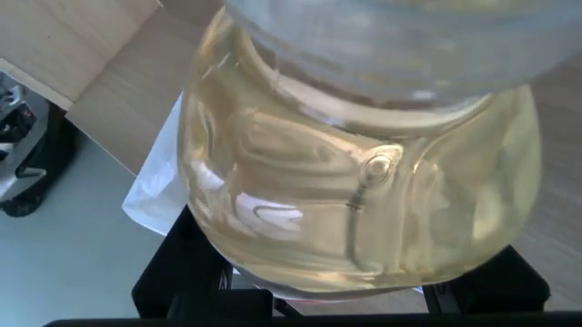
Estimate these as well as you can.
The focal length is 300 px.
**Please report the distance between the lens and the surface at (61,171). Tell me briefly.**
Its depth is about 154.3 cm.

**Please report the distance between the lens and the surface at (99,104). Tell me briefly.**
Its depth is about 61.8 cm.

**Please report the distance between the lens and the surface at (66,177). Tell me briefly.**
Its depth is about 157.9 cm.

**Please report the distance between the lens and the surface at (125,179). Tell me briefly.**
Its depth is about 145.4 cm.

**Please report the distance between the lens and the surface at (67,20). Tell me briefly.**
Its depth is about 56.5 cm.

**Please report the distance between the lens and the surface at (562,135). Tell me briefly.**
Its depth is about 32.6 cm.

